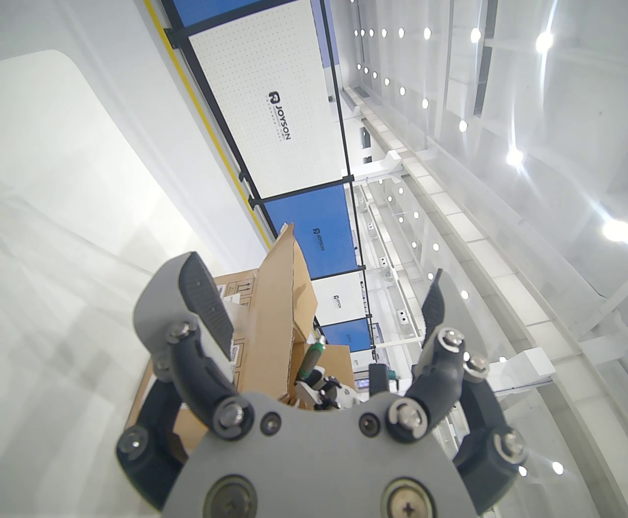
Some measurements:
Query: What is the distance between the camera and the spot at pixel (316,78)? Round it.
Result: 6 ft.
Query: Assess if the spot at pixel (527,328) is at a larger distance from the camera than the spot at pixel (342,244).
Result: Yes.
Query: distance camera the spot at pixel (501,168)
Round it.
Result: 15 ft.
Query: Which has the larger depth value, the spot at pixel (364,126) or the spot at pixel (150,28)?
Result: The spot at pixel (364,126).
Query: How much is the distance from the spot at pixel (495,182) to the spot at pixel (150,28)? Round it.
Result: 19 ft.
